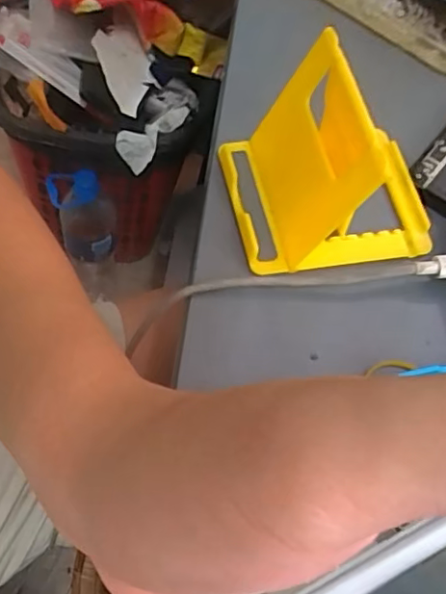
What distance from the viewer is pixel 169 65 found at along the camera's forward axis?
0.810 meters

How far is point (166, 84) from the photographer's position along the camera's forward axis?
811mm

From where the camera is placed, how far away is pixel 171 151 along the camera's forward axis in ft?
2.642

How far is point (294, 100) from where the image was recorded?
25.0cm

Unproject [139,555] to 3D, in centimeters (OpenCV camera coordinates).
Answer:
(-1.7, 5.3, 10.6)

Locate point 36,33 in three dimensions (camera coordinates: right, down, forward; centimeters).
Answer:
(-25.3, -33.6, 75.0)

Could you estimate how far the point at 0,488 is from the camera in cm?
37.5

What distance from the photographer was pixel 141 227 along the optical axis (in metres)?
0.971

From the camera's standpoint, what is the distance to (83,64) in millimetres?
754

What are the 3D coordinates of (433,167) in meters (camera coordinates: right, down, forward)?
(0.090, -0.054, 0.283)

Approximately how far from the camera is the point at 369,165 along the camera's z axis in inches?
8.40

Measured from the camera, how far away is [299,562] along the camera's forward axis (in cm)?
9.3
